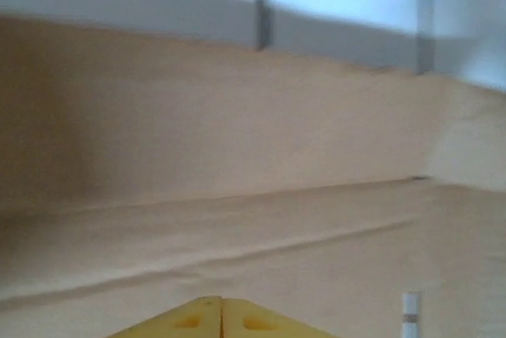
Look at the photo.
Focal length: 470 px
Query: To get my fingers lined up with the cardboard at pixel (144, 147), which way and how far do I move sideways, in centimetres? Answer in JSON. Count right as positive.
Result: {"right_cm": -2.0}
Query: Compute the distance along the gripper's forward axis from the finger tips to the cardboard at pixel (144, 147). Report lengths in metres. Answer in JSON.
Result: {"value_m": 0.043}
